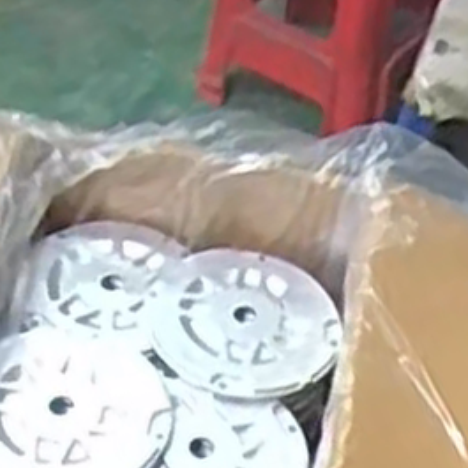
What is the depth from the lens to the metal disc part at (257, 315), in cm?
88.3
